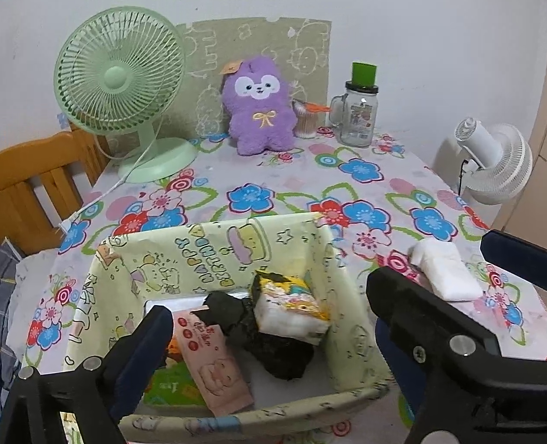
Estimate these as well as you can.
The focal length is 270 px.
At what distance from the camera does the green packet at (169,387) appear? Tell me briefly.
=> From the viewpoint of this photo, the green packet at (169,387) is 16.4cm away.
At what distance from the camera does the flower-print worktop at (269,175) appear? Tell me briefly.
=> From the viewpoint of this photo, the flower-print worktop at (269,175) is 46.5cm away.
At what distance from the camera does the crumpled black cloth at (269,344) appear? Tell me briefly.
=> From the viewpoint of this photo, the crumpled black cloth at (269,344) is 19.4cm away.
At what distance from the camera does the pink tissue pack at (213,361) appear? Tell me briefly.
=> From the viewpoint of this photo, the pink tissue pack at (213,361) is 18.2cm away.
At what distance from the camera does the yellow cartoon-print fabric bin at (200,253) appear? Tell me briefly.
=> From the viewpoint of this photo, the yellow cartoon-print fabric bin at (200,253) is 22.2cm away.
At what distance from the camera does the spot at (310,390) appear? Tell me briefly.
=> From the viewpoint of this photo, the spot at (310,390) is 18.9cm away.
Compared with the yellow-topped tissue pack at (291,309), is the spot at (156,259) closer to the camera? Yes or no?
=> No
